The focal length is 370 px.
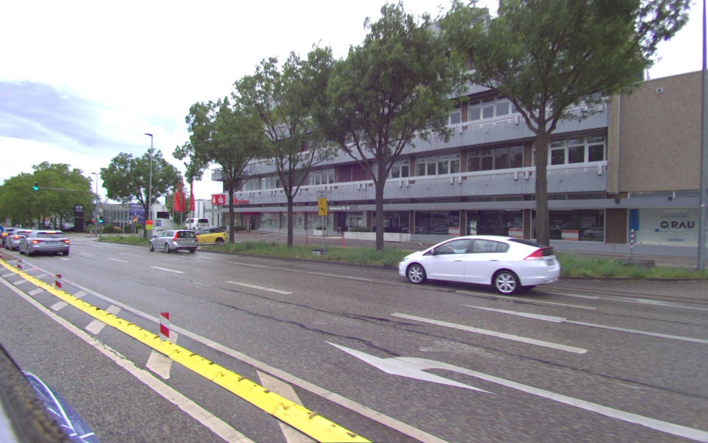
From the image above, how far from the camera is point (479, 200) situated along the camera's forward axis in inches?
1242

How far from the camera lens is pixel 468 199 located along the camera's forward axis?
30.0 metres

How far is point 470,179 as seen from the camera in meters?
29.9

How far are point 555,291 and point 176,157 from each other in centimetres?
2299

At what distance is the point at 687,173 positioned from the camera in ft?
68.6

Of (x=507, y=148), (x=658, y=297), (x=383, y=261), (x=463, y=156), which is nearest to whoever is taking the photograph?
(x=658, y=297)

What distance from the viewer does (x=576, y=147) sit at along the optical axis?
24.7 metres

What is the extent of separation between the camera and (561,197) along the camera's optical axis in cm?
2544

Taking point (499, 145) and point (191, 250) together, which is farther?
point (499, 145)

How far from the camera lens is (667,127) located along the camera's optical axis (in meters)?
21.5

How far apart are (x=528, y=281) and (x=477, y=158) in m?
22.8

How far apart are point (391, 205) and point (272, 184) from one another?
845 inches

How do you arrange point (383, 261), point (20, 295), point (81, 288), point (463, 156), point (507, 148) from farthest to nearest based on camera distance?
point (463, 156)
point (507, 148)
point (383, 261)
point (81, 288)
point (20, 295)

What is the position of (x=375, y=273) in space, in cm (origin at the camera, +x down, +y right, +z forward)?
(198, 103, 1412)

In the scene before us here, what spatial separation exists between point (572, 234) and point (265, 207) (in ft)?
121

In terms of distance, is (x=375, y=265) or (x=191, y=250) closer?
(x=375, y=265)

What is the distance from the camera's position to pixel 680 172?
2112 cm

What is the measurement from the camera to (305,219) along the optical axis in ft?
144

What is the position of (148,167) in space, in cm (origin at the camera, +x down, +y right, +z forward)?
(-539, -2096, 3858)

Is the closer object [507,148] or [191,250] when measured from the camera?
[191,250]

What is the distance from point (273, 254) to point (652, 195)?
23.0m

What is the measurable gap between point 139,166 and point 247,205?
15763mm

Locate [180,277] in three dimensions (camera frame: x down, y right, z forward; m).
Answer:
(1.80, -5.51, 12.07)
